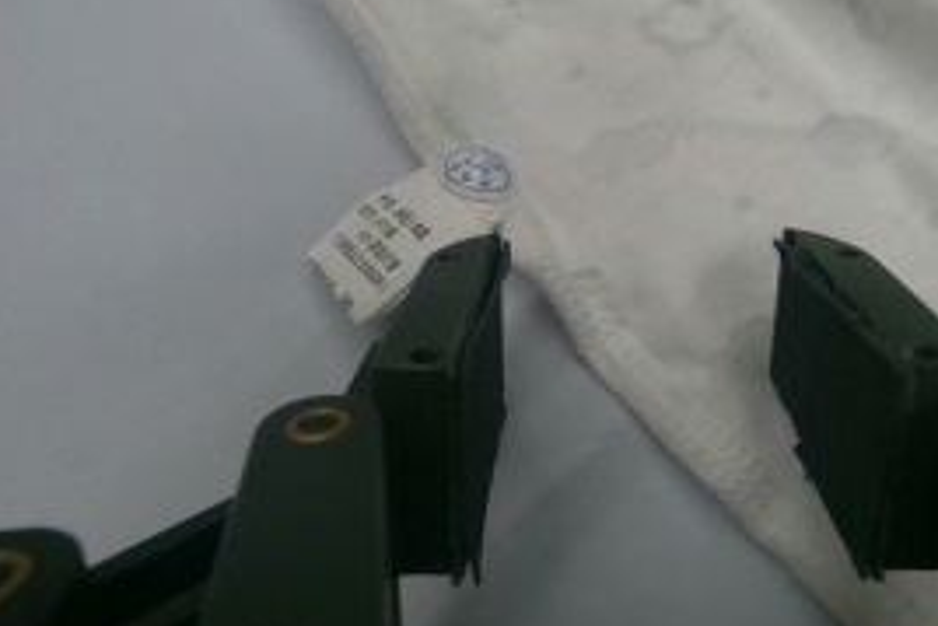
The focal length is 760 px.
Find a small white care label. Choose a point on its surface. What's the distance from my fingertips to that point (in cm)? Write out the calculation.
Where the fingertips would meet: pixel (630, 301), depth ≈ 11.4 cm
Small white care label: pixel (411, 218), depth ≈ 10.5 cm
Ahead = object depth − fingertip depth = 10.5 − 11.4 = -0.9 cm
Right of the fingertips ≈ -3.1 cm
Down from the fingertips ≈ -1.2 cm
Total distance = √(ahead² + right² + down²) = √((-0.9)² + (-3.1)² + (-1.2)²) = 3.4 cm
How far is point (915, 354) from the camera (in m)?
0.069
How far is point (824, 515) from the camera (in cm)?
8.3
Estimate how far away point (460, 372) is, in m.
0.072
